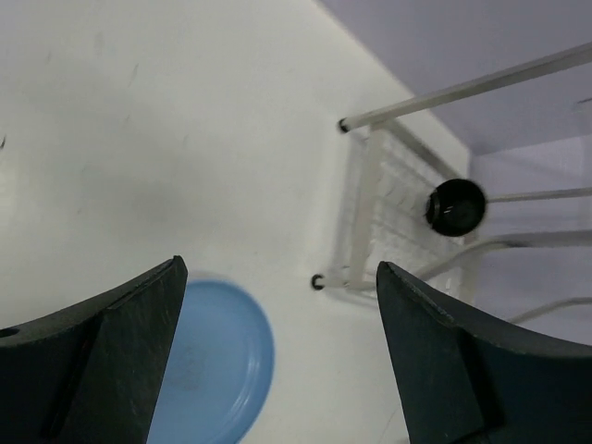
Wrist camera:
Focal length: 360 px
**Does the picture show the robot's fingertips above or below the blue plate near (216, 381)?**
In the picture, the robot's fingertips are above the blue plate near (216, 381).

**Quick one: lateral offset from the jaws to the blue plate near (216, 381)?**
85 millimetres left or so.

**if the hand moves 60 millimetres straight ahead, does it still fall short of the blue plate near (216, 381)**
No

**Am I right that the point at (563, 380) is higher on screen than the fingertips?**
No.

